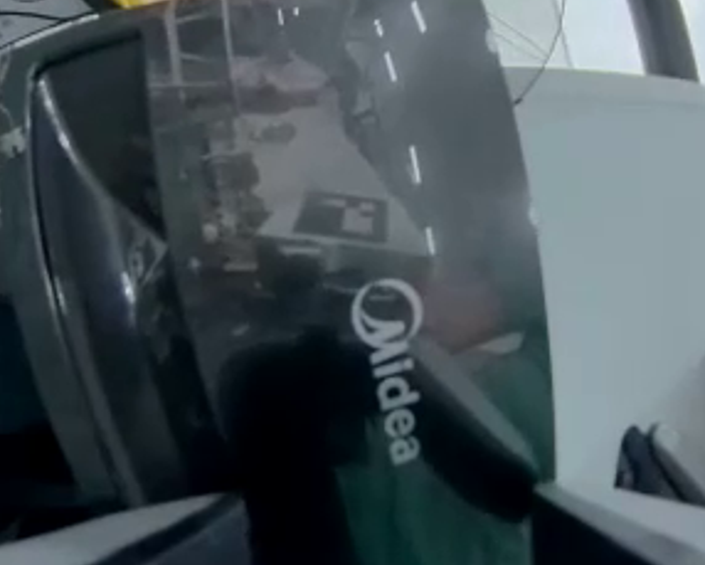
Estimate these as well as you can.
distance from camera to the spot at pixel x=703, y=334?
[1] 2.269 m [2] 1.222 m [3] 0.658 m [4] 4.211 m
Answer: [2] 1.222 m
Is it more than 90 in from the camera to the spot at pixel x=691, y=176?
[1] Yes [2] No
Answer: [2] No
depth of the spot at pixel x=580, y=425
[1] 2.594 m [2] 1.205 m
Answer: [2] 1.205 m
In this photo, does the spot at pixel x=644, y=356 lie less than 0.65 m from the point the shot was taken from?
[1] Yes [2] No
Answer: [2] No
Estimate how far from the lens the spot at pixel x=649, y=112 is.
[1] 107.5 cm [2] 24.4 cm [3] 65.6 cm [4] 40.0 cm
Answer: [1] 107.5 cm
